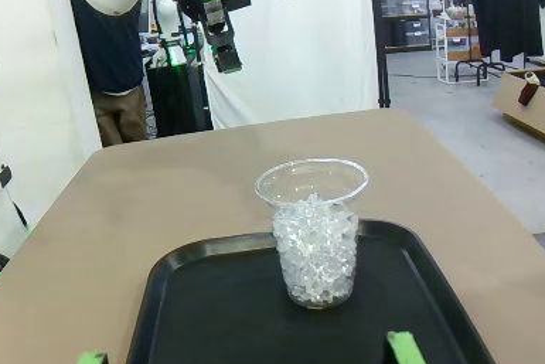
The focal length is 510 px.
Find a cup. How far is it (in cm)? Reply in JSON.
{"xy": [322, 223], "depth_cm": 37.9}
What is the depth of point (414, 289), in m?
0.417
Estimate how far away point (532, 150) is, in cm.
261.0
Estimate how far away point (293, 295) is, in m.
0.425
